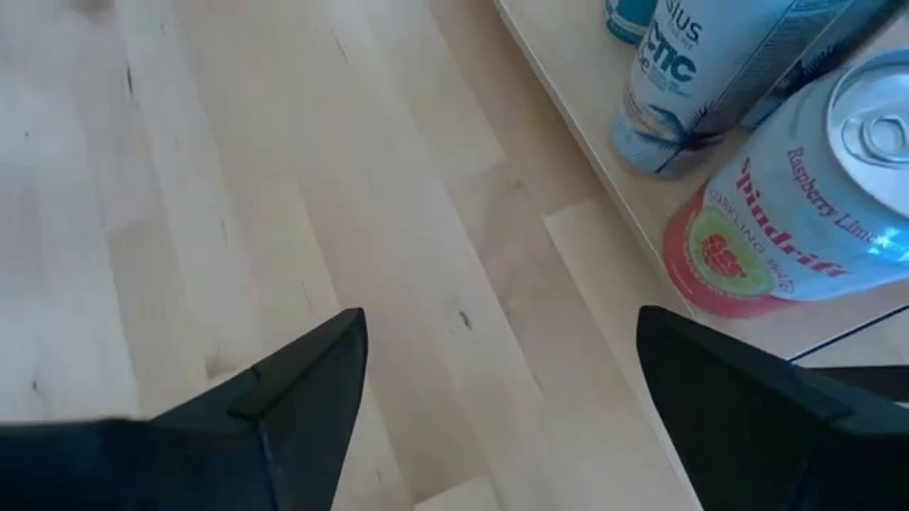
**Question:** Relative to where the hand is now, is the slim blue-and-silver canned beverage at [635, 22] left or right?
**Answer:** Right.

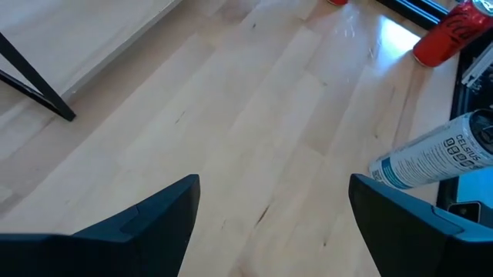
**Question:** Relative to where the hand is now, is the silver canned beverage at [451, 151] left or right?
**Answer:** Right.

